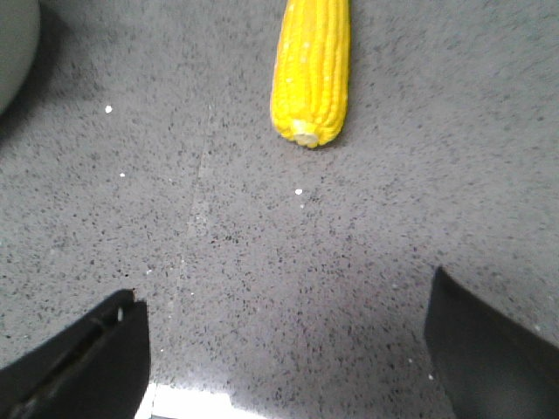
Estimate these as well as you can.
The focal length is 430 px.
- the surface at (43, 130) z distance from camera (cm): 32.8
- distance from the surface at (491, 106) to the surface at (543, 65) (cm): 5.5
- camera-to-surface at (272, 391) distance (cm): 25.5
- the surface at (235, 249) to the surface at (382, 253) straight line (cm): 9.6
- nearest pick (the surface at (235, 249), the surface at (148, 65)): surface at (235, 249)
